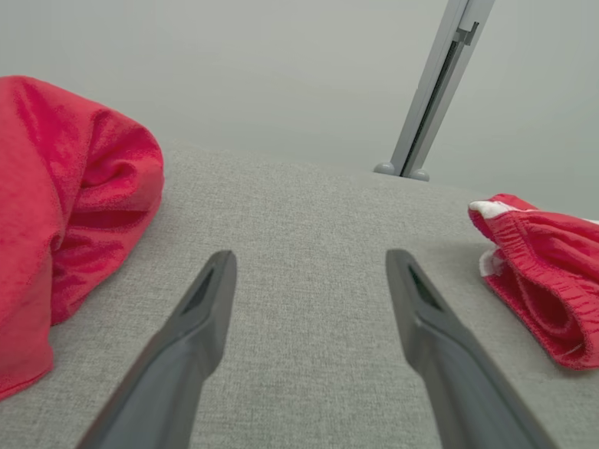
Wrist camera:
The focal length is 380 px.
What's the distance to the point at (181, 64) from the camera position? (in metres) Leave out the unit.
0.625

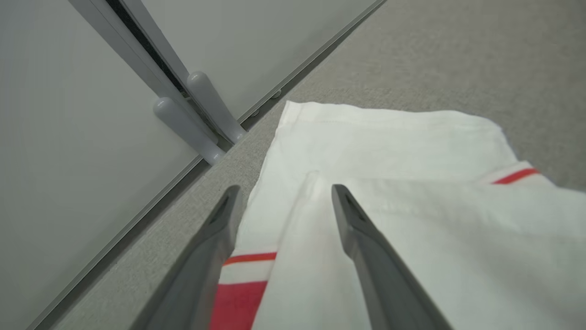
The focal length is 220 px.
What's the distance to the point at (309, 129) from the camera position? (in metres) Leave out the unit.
0.171

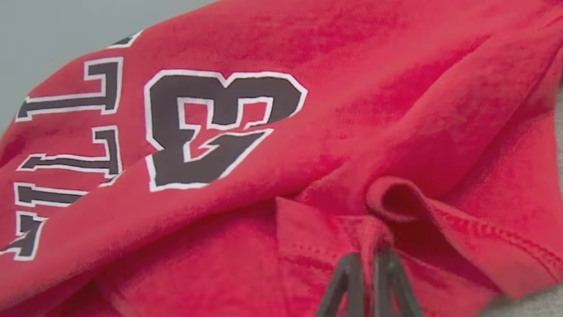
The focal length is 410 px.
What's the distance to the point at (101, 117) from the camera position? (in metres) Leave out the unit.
0.226

